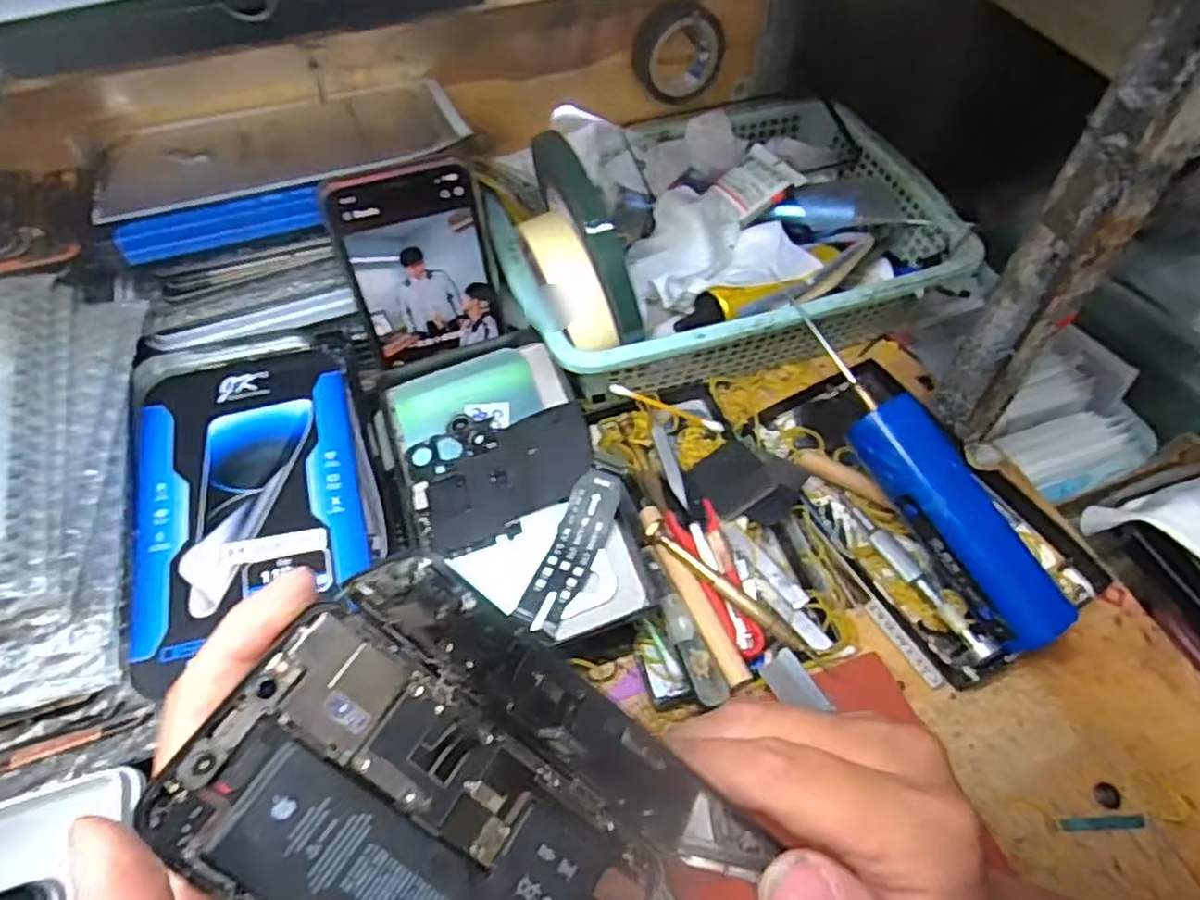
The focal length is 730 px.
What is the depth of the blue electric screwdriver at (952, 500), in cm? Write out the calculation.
Opposite edges: (794, 303), (1053, 642)
Actual span across the line of sight ≈ 21.4 cm
Span in pixels = √((1053 − 794)² + (642 − 303)²) = 427 px
Distance = focal length × actual span / span in pixels = 730 × 21.4 / 427 = 36.6 cm
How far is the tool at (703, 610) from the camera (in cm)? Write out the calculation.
Opposite edges: (645, 506), (742, 685)
Actual span across the line of sight ≈ 10.1 cm
Span in pixels = √((742 − 645)² + (685 − 506)²) = 204 px
Distance = focal length × actual span / span in pixels = 730 × 10.1 / 204 = 36.1 cm
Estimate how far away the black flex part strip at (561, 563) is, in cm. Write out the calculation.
Opposite edges: (611, 469), (532, 631)
Actual span across the line of sight ≈ 8.6 cm
Span in pixels = √((611 − 532)² + (631 − 469)²) = 180 px
Distance = focal length × actual span / span in pixels = 730 × 8.6 / 180 = 34.9 cm
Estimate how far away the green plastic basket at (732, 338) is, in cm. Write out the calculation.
Opposite edges: (527, 323), (924, 175)
Actual span across the line of sight ≈ 26.8 cm
Span in pixels = √((924 − 527)² + (323 − 175)²) = 424 px
Distance = focal length × actual span / span in pixels = 730 × 26.8 / 424 = 46.1 cm
